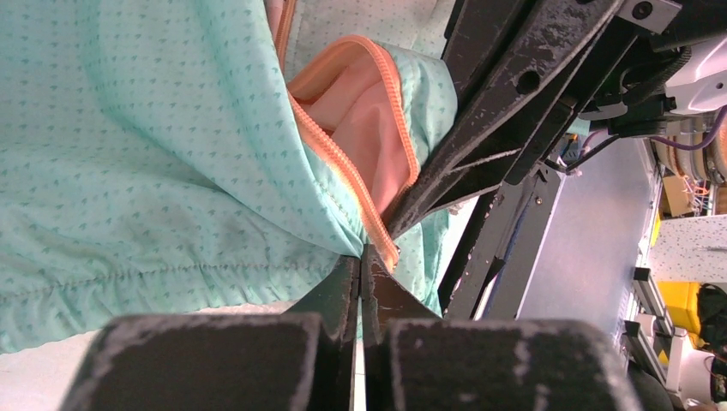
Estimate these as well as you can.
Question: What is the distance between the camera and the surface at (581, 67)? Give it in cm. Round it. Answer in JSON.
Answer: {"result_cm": 16}

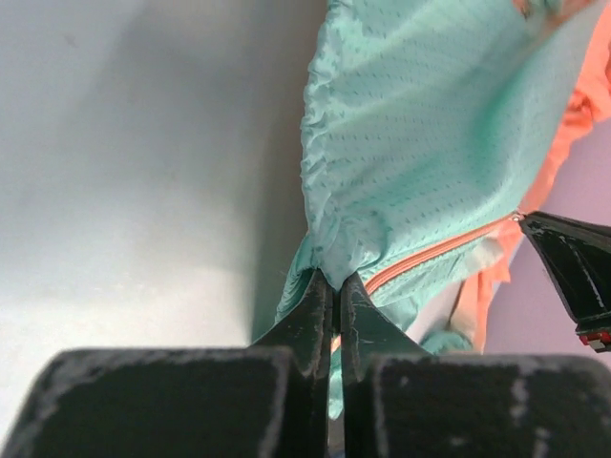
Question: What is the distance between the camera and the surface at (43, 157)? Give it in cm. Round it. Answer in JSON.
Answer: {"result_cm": 11}

